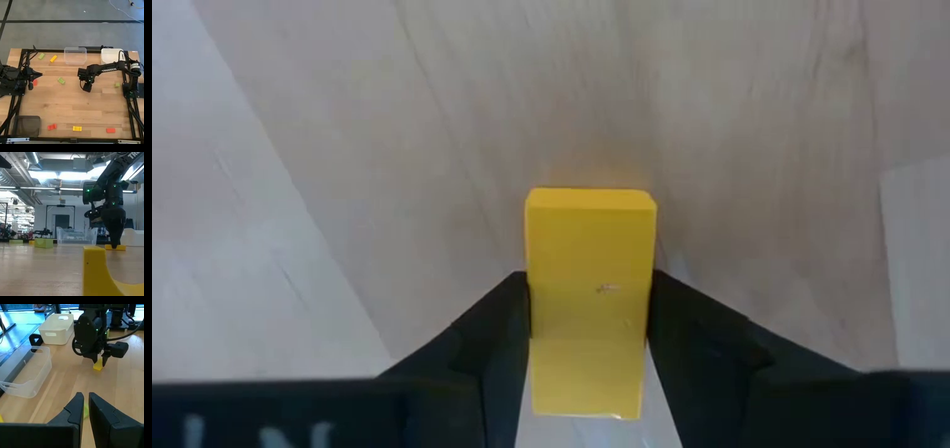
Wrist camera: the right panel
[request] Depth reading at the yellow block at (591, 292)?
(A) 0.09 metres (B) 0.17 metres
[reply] A
